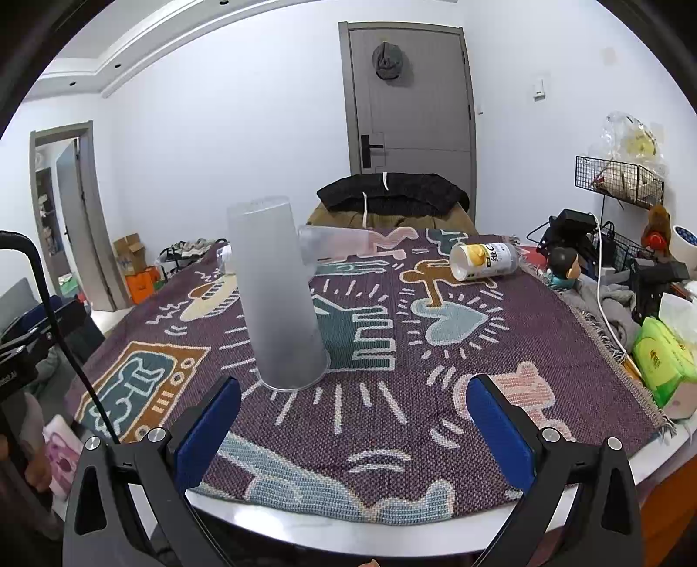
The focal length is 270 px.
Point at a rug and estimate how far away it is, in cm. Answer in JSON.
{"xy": [383, 442], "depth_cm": 20.7}
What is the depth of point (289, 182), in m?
1.76
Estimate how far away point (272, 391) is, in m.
0.27
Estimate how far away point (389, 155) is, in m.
1.62
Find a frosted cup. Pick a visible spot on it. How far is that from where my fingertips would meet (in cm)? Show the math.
Where the fingertips would meet: pixel (355, 374), depth ≈ 12.9 cm
Frosted cup: pixel (291, 355), depth ≈ 25.5 cm
Ahead = object depth − fingertip depth = 25.5 − 12.9 = 12.6 cm
Right of the fingertips ≈ -6.1 cm
Down from the fingertips ≈ 1.7 cm
Distance = √(ahead² + right² + down²) = √(12.6² + (-6.1)² + 1.7²) = 14.1 cm
